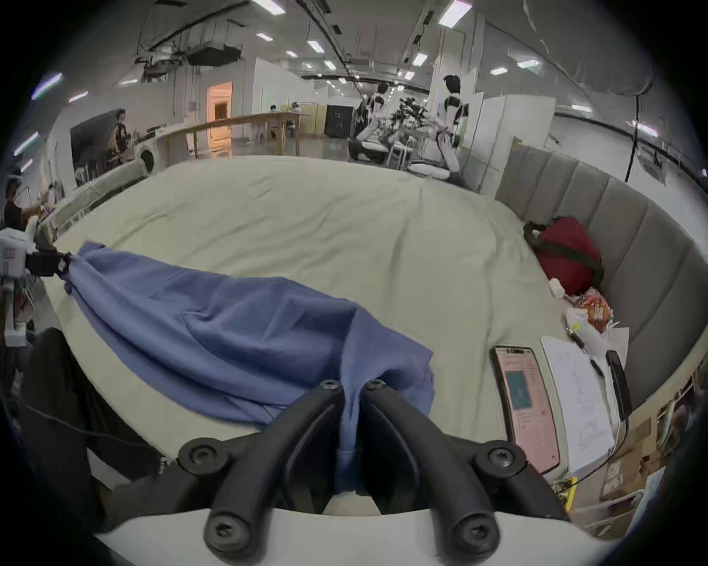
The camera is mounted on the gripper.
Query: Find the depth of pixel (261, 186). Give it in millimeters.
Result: Somewhere near 508 mm.
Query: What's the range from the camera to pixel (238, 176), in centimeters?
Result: Somewhere near 59.2 cm.
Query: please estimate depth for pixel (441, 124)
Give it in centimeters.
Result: Around 164.6 cm.
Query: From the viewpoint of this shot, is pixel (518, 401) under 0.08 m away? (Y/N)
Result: N
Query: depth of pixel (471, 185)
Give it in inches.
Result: I'd estimate 113.9 in.
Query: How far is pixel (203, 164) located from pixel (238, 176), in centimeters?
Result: Roughly 51.9 cm in a straight line.
